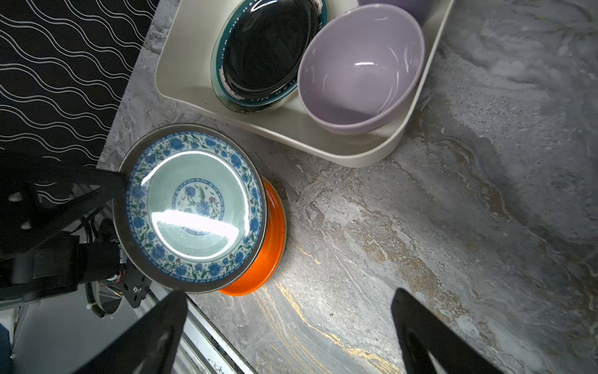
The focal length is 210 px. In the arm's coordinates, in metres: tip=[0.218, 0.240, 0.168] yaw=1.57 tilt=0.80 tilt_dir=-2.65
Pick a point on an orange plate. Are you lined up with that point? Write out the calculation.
Orange plate: at (262, 268)
Going straight down, the gripper lands at: (349, 257)
Gap right in the picture ≈ -0.098 m
Gap up in the picture ≈ -0.013 m
Picture right, in the arm's axes = (cos(yaw), sin(yaw)) = (cos(1.57), sin(1.57)) = (0.001, 1.000)
Picture up, in the arm's axes = (-sin(yaw), cos(yaw)) = (-1.000, 0.001)
Move = gap right × picture right + gap up × picture up = -0.098 × (0.001, 1.000) + (-0.013) × (-1.000, 0.001) = (0.013, -0.098) m
New position = tip + move = (0.218, 0.240) + (0.013, -0.098) = (0.231, 0.142) m
Distance to move = √(0.013² + (-0.098)²) = 0.099 m
Lined up (within 0.02 m)? 0.099 ≥ 0.02, so no
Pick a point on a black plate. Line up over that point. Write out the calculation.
Black plate: at (272, 33)
Going straight down, the gripper lands at: (349, 257)
Gap right in the picture ≈ -0.085 m
Gap up in the picture ≈ 0.297 m
Picture right, in the arm's axes = (cos(yaw), sin(yaw)) = (cos(1.57), sin(1.57)) = (0.001, 1.000)
Picture up, in the arm's axes = (-sin(yaw), cos(yaw)) = (-1.000, 0.001)
Move = gap right × picture right + gap up × picture up = -0.085 × (0.001, 1.000) + 0.297 × (-1.000, 0.001) = (-0.297, -0.085) m
New position = tip + move = (0.218, 0.240) + (-0.297, -0.085) = (-0.079, 0.155) m
Distance to move = √((-0.297)² + (-0.085)²) = 0.309 m
Lined up to begin with (within 0.02 m)? 0.309 ≥ 0.02, so no
